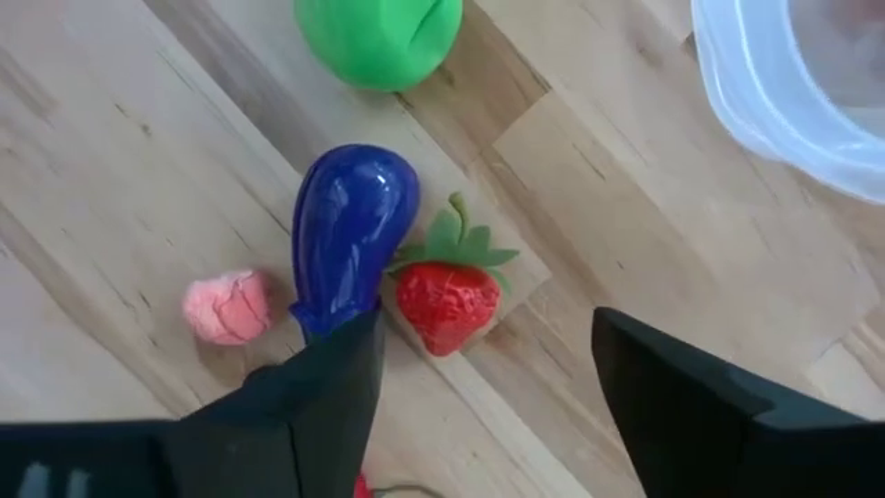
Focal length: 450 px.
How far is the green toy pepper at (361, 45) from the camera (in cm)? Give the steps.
Real span ≈ 4.2 cm
Endpoints: (309, 45), (451, 45)
Span in the image = 451 - 309 = 142 px
Depth = focal length * real span / span in the image = 450 * 4.2 / 142 = 13.3 cm
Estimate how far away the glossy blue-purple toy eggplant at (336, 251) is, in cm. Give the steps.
Real span ≈ 6.2 cm
Endpoints: (302, 330), (381, 149)
Span in the image = sqrt((381 - 302)^2 + (330 - 149)^2) = 197 px
Depth = focal length * real span / span in the image = 450 * 6.2 / 197 = 14.2 cm
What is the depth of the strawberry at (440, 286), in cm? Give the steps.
Real span ≈ 4.1 cm
Endpoints: (407, 320), (490, 238)
Span in the image = sqrt((490 - 407)^2 + (320 - 238)^2) = 117 px
Depth = focal length * real span / span in the image = 450 * 4.1 / 117 = 15.8 cm
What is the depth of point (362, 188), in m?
0.136
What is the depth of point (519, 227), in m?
0.161
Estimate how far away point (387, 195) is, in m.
0.138
